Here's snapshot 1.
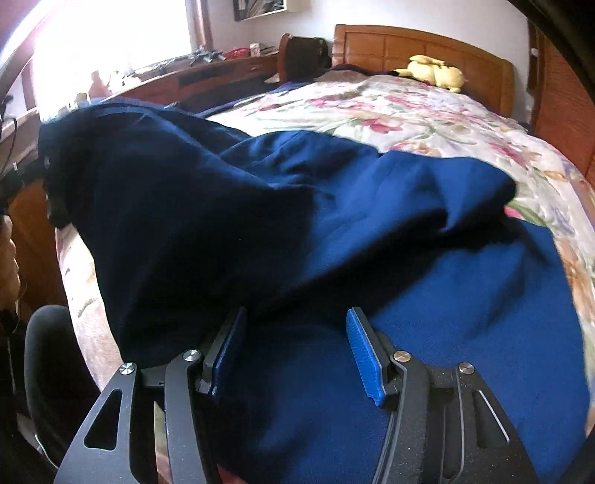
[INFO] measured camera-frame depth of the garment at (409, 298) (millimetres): 132
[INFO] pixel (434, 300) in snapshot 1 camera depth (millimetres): 128
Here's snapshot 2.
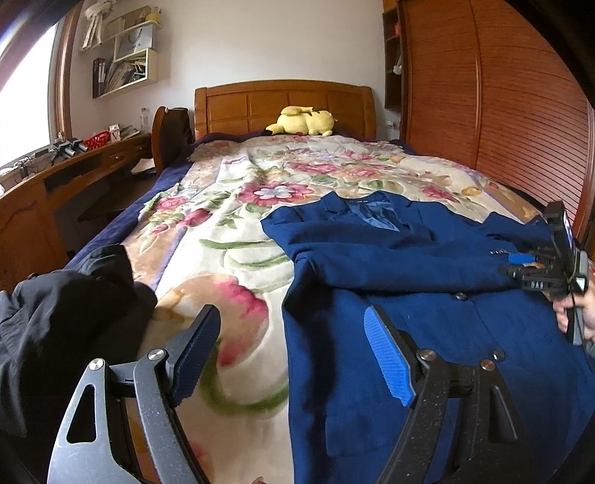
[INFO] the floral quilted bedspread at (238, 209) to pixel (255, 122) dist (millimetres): 1284
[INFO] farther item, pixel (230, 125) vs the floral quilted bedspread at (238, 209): pixel (230, 125)
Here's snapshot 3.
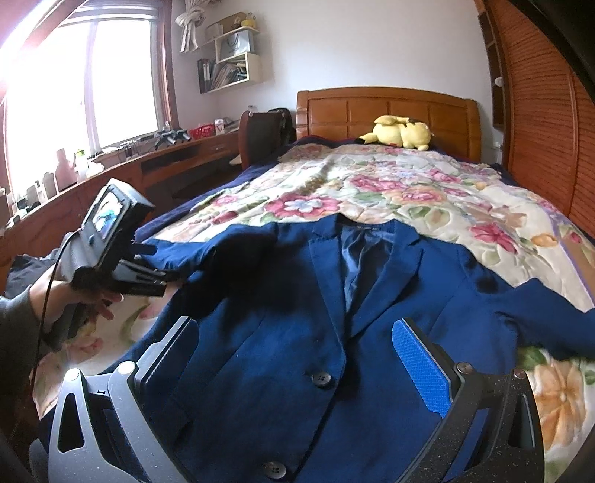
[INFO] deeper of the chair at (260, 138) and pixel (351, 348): chair at (260, 138)
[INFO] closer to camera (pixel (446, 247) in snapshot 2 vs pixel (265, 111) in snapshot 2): pixel (446, 247) in snapshot 2
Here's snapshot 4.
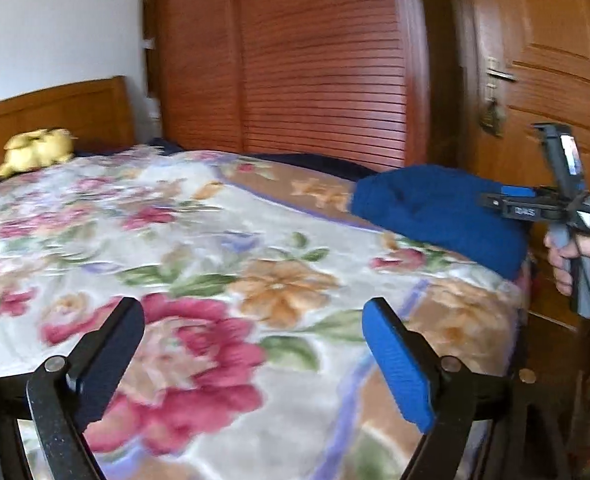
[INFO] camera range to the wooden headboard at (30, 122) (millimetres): 1097
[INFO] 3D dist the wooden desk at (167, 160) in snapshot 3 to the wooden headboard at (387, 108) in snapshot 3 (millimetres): 1496
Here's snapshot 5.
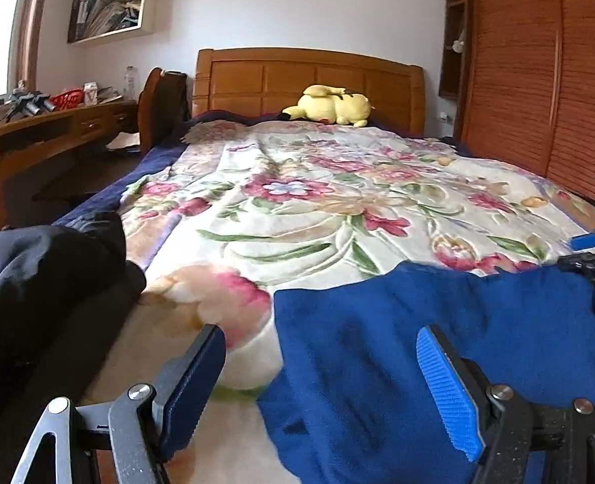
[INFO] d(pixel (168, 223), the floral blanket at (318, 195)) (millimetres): 306
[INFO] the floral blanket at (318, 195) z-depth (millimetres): 638
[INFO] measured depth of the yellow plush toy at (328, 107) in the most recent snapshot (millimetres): 1479
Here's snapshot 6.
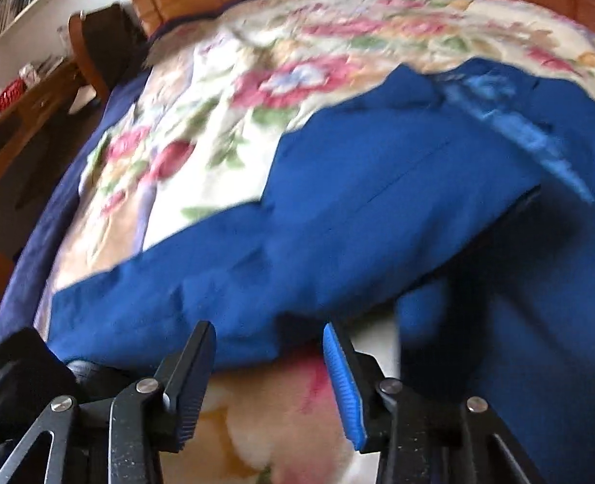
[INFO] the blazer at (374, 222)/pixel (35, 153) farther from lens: pixel (35, 153)
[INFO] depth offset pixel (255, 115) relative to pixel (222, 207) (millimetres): 93
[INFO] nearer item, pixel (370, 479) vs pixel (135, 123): pixel (370, 479)
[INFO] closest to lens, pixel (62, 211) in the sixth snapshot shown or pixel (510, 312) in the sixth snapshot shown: pixel (510, 312) in the sixth snapshot shown
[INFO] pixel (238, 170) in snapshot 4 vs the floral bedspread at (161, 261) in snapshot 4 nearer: floral bedspread at (161, 261) in snapshot 4
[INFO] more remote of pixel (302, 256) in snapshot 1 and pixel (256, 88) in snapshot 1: pixel (256, 88) in snapshot 1
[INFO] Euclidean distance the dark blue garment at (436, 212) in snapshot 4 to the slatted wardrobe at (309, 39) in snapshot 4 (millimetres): 621
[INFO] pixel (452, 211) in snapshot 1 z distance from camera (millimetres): 153
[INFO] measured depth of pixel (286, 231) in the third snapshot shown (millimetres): 466
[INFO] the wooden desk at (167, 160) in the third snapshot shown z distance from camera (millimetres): 1161
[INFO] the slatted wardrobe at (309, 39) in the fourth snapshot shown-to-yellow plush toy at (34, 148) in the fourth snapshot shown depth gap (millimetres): 265
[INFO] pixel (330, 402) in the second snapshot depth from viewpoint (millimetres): 156
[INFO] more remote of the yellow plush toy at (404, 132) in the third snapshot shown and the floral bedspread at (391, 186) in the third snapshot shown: yellow plush toy
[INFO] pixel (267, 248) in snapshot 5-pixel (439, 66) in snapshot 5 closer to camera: pixel (267, 248) in snapshot 5
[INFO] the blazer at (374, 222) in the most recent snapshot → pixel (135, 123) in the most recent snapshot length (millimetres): 526
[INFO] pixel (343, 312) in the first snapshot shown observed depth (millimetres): 130
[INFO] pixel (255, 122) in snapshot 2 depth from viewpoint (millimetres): 1473
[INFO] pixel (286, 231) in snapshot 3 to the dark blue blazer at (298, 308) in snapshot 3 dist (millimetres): 208
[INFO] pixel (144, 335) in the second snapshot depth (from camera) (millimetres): 214
